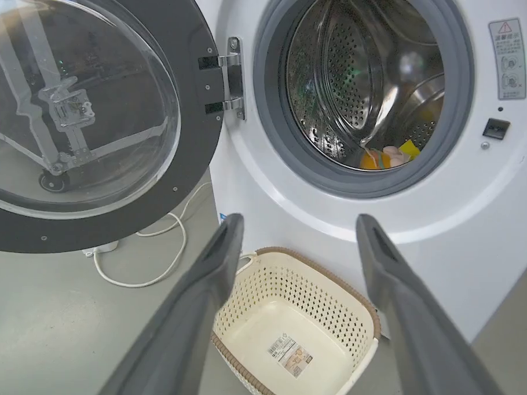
The grey warning label near [505, 29] sits 278 mm from the camera.
At full length, the grey warning label near [505, 29] measures close to 81 mm.
